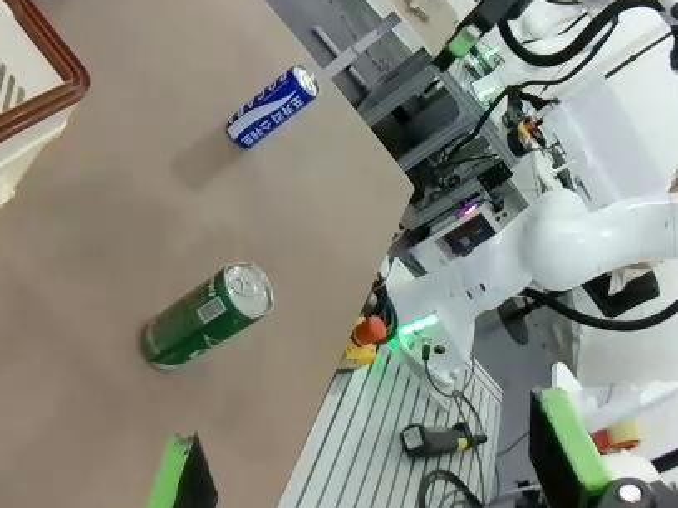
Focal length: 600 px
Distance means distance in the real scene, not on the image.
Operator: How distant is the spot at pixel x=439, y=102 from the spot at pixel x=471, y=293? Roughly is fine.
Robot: Around 152 centimetres.
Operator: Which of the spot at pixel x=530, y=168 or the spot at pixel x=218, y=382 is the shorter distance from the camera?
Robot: The spot at pixel x=218, y=382.
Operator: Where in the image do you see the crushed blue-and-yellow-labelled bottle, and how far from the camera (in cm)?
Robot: Not in frame.
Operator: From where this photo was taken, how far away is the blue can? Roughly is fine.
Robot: Around 69 centimetres.
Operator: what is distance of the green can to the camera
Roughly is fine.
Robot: Around 45 centimetres.
